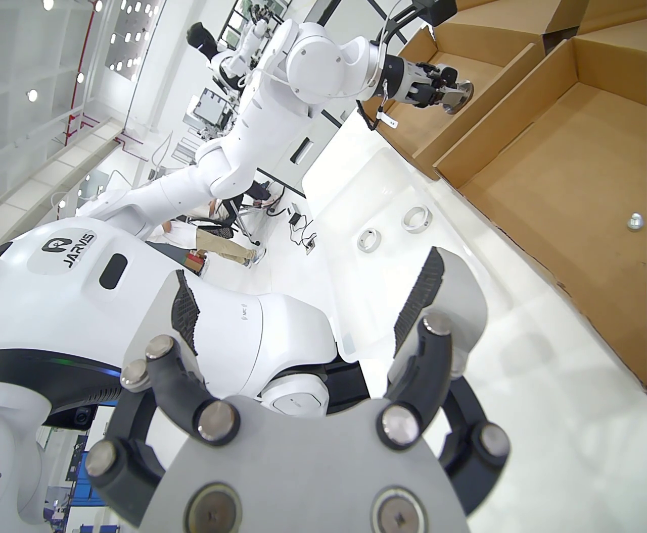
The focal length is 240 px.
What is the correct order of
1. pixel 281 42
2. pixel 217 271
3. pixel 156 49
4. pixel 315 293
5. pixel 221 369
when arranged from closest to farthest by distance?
pixel 281 42 → pixel 221 369 → pixel 315 293 → pixel 217 271 → pixel 156 49

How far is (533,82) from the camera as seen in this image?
269 millimetres

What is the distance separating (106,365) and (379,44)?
577mm

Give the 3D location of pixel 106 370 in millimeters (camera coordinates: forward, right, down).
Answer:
(319, -280, 152)

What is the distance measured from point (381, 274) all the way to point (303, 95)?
310mm

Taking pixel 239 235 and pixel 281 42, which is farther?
pixel 239 235

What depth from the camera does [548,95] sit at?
280mm

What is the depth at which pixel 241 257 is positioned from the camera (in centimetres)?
315.4

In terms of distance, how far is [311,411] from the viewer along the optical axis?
0.537 metres

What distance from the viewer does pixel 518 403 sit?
23.3cm

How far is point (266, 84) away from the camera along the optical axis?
1.080ft

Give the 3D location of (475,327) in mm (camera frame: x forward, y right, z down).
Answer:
(75, 52, 22)

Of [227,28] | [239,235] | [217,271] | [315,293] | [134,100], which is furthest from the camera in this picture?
[134,100]

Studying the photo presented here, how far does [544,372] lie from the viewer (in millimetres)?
223

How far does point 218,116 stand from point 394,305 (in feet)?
19.347

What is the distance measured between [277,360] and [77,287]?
0.325 metres

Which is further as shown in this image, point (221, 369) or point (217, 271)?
point (217, 271)

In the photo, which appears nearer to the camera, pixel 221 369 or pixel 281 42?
pixel 281 42

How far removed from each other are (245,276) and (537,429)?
10.026 ft

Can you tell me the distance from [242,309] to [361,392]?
36.2 centimetres

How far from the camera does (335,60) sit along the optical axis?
292 millimetres

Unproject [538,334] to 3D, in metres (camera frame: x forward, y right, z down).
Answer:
(0.238, 0.240, 0.080)

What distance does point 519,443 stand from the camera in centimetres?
22.0
